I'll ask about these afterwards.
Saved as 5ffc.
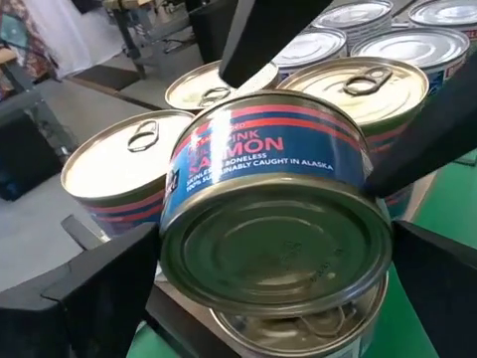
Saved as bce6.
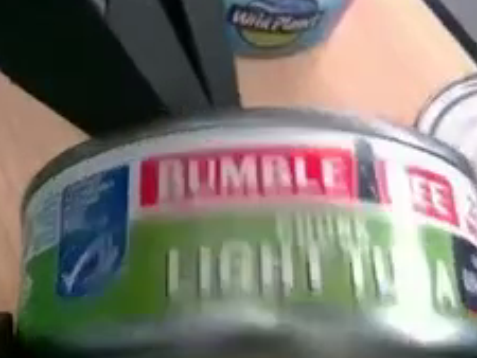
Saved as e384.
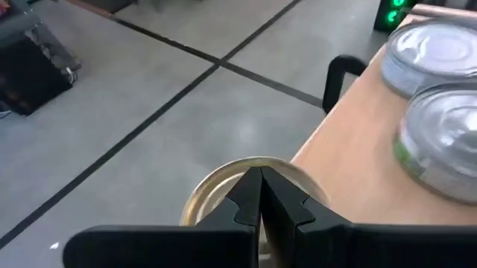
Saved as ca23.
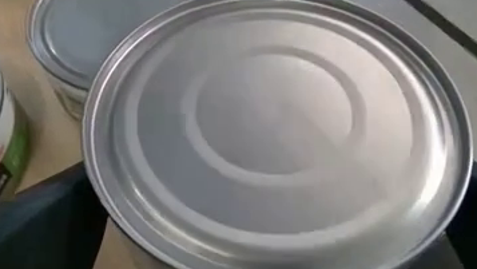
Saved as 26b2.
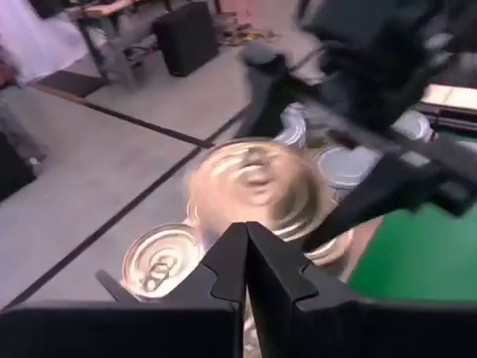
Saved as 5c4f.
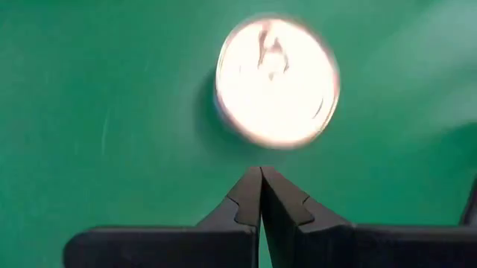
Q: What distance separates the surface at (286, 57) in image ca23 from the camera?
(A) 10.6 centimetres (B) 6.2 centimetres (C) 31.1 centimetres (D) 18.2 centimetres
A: A
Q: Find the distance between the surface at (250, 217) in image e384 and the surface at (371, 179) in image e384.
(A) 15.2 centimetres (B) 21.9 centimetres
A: A
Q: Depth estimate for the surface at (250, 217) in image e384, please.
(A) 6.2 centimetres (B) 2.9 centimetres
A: A
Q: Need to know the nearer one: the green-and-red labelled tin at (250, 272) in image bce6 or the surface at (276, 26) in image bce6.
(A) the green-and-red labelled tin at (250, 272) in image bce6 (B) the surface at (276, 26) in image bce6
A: A
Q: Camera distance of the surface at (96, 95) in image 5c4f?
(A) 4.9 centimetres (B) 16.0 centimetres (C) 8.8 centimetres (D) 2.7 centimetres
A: B
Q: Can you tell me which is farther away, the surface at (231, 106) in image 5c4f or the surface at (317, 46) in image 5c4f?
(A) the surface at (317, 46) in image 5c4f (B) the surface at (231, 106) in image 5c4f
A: A
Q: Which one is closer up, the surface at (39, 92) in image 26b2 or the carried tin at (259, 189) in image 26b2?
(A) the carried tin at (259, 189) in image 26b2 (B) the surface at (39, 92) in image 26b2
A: A
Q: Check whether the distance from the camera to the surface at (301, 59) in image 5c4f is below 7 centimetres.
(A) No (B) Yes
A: A
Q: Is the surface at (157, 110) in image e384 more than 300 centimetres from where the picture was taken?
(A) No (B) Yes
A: A
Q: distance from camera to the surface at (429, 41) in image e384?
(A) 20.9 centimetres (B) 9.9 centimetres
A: A
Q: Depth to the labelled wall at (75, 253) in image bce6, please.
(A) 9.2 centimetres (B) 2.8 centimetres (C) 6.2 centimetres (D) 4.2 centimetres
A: A
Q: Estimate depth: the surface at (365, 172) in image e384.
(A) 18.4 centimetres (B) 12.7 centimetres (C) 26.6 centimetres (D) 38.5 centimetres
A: A
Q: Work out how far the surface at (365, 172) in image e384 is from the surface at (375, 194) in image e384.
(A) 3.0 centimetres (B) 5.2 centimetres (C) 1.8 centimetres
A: C
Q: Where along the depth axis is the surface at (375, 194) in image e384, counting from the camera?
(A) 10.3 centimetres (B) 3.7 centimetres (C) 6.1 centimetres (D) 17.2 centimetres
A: D
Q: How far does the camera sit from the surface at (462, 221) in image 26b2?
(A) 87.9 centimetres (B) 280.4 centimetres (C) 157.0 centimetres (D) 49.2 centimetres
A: D
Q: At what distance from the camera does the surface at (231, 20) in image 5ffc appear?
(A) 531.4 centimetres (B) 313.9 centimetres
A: B
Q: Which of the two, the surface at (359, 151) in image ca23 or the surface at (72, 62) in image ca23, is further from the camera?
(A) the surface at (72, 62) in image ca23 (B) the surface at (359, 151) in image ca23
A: A
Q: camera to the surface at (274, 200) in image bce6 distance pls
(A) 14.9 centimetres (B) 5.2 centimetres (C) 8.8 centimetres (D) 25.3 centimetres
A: C
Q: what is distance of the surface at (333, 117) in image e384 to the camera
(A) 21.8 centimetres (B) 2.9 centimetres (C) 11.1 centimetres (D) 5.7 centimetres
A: A
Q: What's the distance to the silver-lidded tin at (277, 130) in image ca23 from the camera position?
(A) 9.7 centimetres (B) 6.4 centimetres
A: A
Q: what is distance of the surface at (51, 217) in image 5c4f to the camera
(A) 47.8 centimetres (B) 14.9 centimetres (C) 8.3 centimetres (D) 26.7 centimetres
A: B
